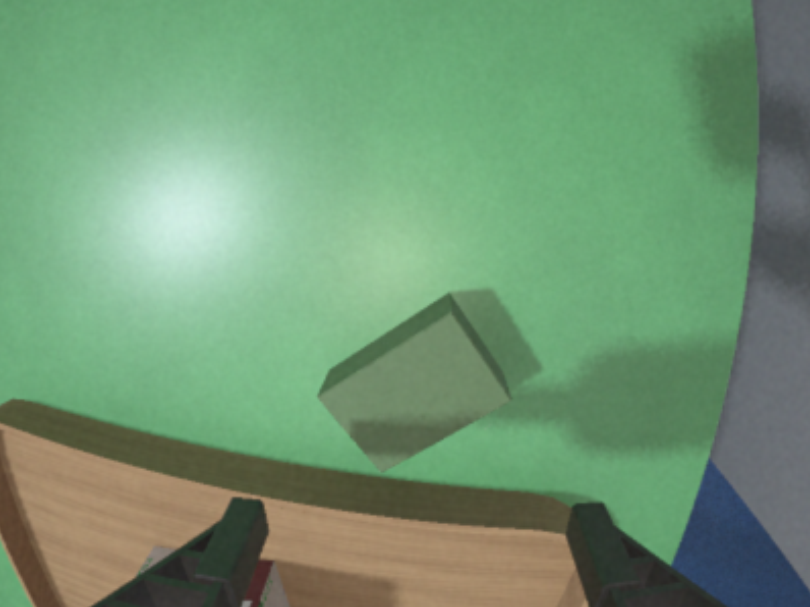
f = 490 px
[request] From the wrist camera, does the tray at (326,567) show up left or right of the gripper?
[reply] left
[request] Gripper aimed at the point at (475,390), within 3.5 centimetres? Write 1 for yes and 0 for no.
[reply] 1
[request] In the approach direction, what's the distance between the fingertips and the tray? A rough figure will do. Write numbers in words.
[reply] five centimetres
